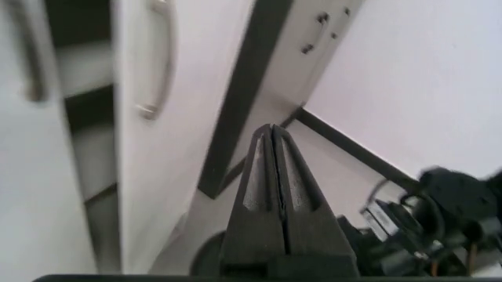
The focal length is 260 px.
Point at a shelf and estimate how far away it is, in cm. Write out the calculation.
Position in the image: (83, 70)
Opposite edges: (82, 44), (90, 90)
Size in the image = sqrt((90 - 82)^2 + (90 - 44)^2) = 47 px
Actual size ≈ 4.1 cm
Distance = focal length * actual size / size in the image = 260 * 4.1 / 47 = 22.7 cm
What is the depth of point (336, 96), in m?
1.22
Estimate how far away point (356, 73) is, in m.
1.12
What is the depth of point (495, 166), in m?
1.04
